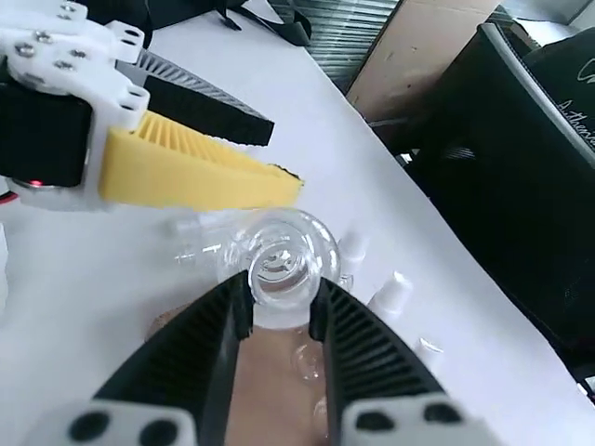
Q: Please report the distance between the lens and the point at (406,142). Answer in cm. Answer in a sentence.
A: Seen from the camera, the point at (406,142) lies at a depth of 189.1 centimetres.
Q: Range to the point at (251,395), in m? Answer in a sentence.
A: The distance from the camera to the point at (251,395) is 0.338 metres.
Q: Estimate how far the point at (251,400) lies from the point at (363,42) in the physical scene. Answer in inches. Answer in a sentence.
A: The point at (363,42) and the point at (251,400) sit about 41.8 inches from each other.
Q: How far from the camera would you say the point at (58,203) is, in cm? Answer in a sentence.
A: The range from the camera to the point at (58,203) is 13.2 centimetres.
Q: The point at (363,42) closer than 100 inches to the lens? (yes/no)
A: yes
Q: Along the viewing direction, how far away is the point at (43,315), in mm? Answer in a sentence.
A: The point at (43,315) is at a depth of 306 millimetres.
